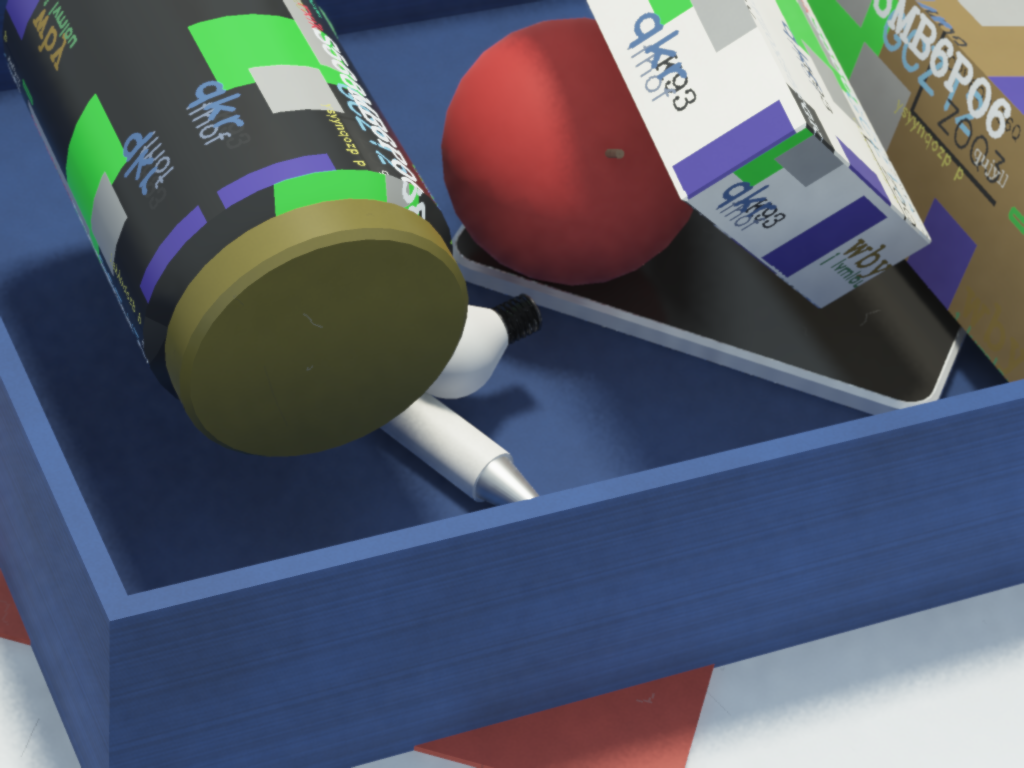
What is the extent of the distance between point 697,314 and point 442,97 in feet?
0.44

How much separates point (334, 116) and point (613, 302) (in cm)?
15.3

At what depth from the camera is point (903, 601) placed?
28.85 inches

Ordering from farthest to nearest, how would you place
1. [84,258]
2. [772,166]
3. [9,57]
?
[84,258], [9,57], [772,166]

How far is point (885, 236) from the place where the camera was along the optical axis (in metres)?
0.75

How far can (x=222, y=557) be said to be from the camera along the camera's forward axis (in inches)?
28.49

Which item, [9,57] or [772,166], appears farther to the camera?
[9,57]

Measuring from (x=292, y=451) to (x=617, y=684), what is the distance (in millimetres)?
103

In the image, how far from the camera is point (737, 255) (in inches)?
32.65

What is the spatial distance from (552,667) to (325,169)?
0.452 feet

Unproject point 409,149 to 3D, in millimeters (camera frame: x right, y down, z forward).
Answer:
(-33, -75, 866)

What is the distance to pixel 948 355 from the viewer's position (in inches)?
31.67

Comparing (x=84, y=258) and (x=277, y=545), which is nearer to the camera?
(x=277, y=545)

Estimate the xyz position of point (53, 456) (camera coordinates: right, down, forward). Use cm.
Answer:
(-10.8, 1.7, 64.3)

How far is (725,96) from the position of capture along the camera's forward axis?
2.288 ft

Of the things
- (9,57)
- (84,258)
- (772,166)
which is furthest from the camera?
(84,258)

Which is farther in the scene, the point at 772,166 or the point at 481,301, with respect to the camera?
the point at 481,301

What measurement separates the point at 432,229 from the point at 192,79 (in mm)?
72

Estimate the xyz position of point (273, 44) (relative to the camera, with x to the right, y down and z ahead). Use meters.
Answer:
(-0.061, -0.087, 0.694)

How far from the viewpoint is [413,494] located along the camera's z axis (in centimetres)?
74.9

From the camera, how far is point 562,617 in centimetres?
67.4

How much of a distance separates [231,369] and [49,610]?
0.243 feet

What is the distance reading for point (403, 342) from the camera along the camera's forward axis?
0.69m
